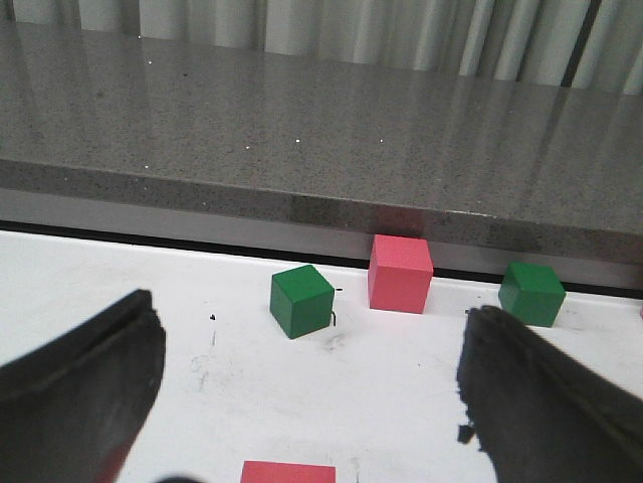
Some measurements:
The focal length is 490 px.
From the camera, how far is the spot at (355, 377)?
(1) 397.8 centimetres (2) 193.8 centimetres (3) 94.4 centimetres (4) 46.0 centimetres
(4) 46.0 centimetres
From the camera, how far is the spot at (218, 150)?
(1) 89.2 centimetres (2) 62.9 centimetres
(2) 62.9 centimetres
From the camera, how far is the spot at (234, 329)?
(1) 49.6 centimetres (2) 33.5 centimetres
(1) 49.6 centimetres
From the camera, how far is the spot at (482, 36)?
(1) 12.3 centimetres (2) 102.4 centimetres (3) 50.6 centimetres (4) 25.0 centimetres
(2) 102.4 centimetres
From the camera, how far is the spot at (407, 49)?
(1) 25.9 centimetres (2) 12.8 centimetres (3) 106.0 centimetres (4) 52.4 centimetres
(3) 106.0 centimetres
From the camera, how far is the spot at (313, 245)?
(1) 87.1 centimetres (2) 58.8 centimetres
(2) 58.8 centimetres
